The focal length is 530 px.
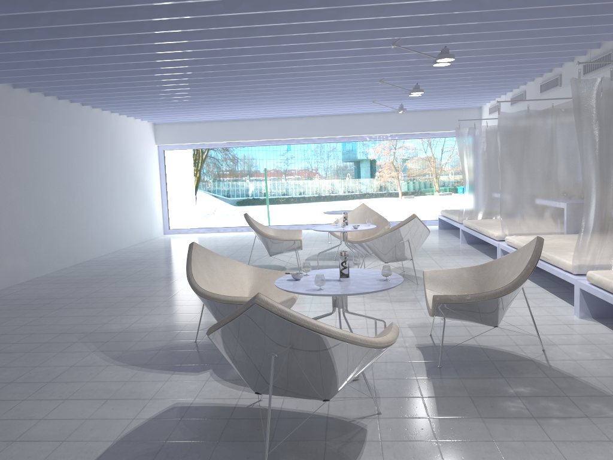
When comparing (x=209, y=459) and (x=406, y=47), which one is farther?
(x=406, y=47)

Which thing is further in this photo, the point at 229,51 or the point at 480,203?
the point at 480,203

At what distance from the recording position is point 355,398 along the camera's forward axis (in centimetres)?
288

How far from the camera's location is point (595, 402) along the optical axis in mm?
2700

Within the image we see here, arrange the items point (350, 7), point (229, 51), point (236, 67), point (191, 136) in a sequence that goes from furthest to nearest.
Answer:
point (191, 136)
point (236, 67)
point (229, 51)
point (350, 7)

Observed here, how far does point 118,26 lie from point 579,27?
4.30 m

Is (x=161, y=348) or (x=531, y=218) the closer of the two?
(x=161, y=348)

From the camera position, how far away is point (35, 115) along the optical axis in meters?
7.19

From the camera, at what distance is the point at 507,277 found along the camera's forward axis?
3563 mm

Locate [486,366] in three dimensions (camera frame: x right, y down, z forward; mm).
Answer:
(1108, 836, 3258)

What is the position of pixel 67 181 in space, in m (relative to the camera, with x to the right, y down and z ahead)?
(-3.58, -0.72, 7.96)

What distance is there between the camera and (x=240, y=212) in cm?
1349

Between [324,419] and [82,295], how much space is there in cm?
407

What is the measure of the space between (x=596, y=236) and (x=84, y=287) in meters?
5.38

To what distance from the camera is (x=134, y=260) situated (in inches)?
324

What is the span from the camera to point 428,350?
3583mm

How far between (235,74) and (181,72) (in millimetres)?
670

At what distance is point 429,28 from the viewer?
494 centimetres

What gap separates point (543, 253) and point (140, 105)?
6627 millimetres

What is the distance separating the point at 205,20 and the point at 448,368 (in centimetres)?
331

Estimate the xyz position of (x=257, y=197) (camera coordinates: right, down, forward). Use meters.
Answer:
(-1.23, -0.81, 13.42)

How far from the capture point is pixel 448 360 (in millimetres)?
3376

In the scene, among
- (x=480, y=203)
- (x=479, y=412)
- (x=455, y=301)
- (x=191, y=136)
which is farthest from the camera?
(x=191, y=136)
